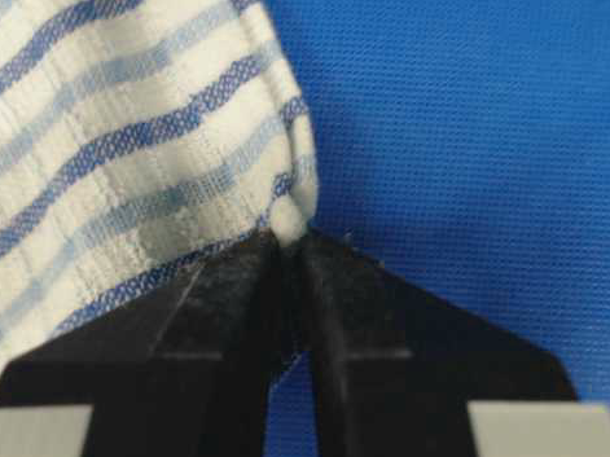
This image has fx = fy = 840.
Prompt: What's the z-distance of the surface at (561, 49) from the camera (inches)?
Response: 7.2 in

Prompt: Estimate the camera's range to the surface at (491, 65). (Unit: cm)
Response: 18.2 cm

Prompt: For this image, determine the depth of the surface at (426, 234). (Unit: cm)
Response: 17.9 cm

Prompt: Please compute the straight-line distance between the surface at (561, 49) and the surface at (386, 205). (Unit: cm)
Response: 5.1 cm

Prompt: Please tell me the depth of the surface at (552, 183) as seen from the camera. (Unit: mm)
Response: 180 mm

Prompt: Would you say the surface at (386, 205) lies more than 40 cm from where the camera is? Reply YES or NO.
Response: NO

